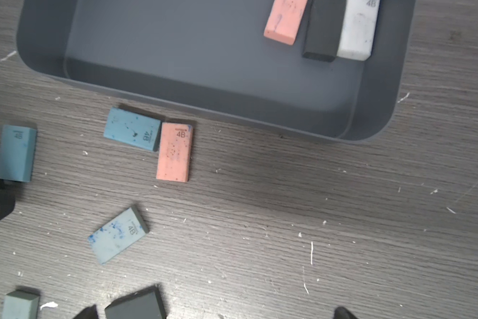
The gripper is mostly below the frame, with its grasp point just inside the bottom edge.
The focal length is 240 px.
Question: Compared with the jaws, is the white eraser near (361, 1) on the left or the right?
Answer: right

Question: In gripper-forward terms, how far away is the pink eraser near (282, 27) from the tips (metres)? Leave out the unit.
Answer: 0.155

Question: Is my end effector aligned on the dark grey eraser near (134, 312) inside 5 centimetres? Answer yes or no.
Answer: no

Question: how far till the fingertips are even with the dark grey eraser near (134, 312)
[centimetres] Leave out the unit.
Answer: 6.4

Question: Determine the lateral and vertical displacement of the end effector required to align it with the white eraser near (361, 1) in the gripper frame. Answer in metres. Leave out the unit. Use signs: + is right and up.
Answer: [0.107, 0.120]

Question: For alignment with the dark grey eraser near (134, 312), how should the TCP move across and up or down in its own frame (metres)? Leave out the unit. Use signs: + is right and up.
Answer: [-0.069, -0.085]

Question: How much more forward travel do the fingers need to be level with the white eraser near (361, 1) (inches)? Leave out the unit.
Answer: 6.4

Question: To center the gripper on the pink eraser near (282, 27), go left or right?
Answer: right

